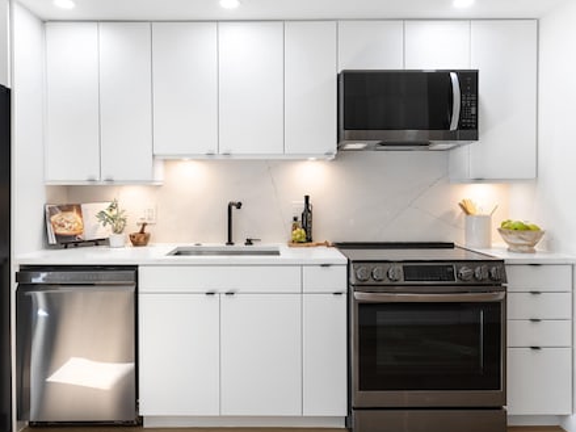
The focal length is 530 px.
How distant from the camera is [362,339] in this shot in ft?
8.86

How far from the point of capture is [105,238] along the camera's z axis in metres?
3.27

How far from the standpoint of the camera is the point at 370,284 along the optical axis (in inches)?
106

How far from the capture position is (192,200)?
3.41 meters

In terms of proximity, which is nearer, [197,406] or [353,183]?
[197,406]

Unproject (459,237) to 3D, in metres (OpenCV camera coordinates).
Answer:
(1.10, 0.13, 3.48)

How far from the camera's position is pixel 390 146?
318 centimetres

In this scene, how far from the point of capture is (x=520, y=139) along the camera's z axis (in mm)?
3143

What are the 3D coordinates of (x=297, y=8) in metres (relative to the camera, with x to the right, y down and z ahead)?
(0.05, -1.12, 2.87)

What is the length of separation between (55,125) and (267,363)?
1.80m

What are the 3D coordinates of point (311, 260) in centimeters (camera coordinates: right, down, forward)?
(12, 23, 275)

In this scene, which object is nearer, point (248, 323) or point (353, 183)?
point (248, 323)

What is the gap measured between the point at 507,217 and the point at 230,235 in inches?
69.9

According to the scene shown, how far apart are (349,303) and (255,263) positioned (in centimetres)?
53

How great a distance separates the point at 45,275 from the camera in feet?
8.76

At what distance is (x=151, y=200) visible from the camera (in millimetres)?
3397

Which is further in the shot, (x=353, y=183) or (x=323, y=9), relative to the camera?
(x=353, y=183)

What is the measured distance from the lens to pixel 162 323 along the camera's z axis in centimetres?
273

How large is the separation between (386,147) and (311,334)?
48.3 inches

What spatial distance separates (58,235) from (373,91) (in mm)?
1967

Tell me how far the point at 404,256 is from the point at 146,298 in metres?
1.36
